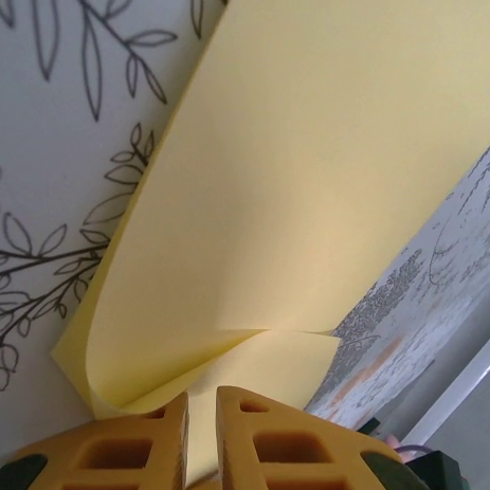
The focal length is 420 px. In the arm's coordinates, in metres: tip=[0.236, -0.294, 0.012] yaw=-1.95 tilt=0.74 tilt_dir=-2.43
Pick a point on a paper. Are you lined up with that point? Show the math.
Paper: pixel (330, 119)
Going straight down, the gripper lands at: (194, 400)
Gap right in the picture ≈ 0.031 m
Gap up in the picture ≈ 0.058 m
Picture right, in the arm's axes = (cos(yaw), sin(yaw)) = (cos(-1.95), sin(-1.95)) = (-0.370, -0.929)
Picture up, in the arm's axes = (-sin(yaw), cos(yaw)) = (0.929, -0.370)
Move = gap right × picture right + gap up × picture up = 0.031 × (-0.370, -0.929) + 0.058 × (0.929, -0.370) = (0.042, -0.050) m
New position = tip + move = (0.236, -0.294) + (0.042, -0.050) = (0.278, -0.344) m
Length of the move = √(0.042² + (-0.050)²) = 0.065 m
Lined up (within 0.02 m)? 0.065 ≥ 0.02, so no
